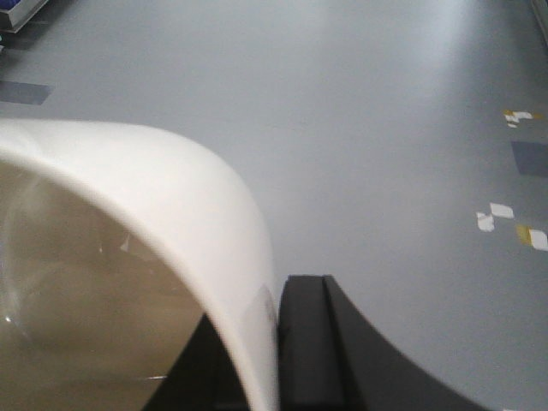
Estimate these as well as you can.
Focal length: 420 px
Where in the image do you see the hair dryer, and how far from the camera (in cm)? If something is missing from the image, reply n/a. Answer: n/a
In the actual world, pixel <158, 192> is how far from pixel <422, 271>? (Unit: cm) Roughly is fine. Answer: Roughly 119 cm in a straight line.
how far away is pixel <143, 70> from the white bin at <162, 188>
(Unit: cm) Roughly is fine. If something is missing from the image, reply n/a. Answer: I get 183 cm.
